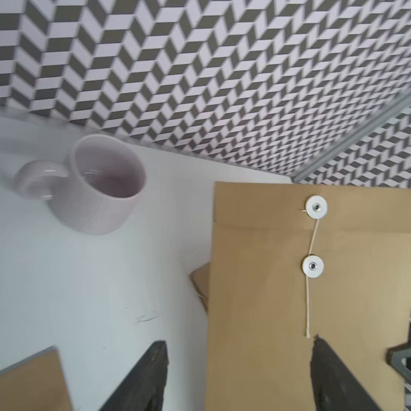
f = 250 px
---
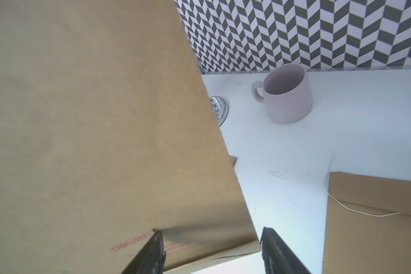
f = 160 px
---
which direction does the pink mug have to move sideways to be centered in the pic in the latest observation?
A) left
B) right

A

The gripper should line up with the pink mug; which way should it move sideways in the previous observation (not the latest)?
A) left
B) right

A

